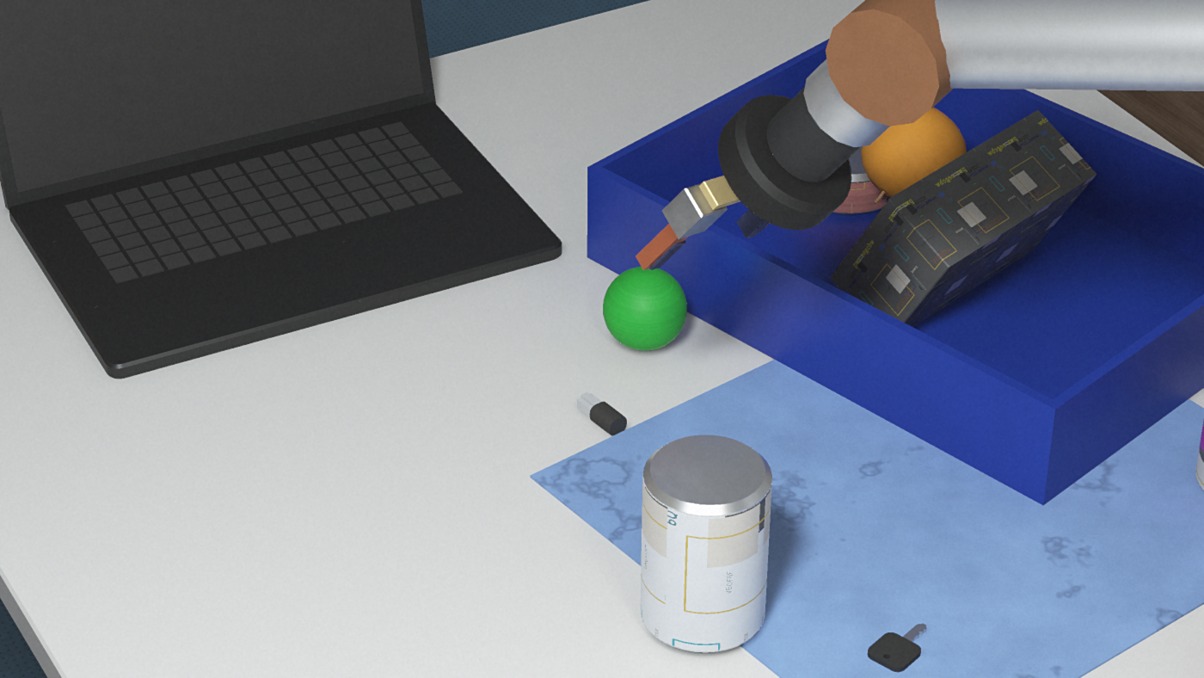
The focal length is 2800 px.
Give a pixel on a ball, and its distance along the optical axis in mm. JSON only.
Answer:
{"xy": [644, 308], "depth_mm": 1852}

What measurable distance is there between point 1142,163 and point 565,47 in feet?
1.63

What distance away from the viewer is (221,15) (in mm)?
2040

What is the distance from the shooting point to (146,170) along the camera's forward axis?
204.8 centimetres

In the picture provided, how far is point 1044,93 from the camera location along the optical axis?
7.140ft

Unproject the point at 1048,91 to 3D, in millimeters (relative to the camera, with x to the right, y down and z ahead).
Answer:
(348, -192, 2178)

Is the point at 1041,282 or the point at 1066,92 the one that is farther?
the point at 1066,92

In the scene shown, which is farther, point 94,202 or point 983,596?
point 94,202

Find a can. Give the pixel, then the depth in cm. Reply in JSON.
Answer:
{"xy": [704, 543], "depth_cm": 158.4}

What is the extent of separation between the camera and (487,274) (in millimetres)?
1955

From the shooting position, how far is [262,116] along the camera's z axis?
81.74 inches

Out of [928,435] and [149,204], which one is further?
[149,204]

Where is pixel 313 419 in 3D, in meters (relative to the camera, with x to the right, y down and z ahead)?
(-0.188, 0.052, 1.823)

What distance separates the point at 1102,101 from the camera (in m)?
2.17

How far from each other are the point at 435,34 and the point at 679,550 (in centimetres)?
243.2

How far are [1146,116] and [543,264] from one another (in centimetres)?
63.9

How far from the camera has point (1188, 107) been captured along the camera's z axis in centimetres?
229.7

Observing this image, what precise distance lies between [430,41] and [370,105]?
6.012 feet

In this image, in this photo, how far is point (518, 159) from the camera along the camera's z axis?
2.09 metres
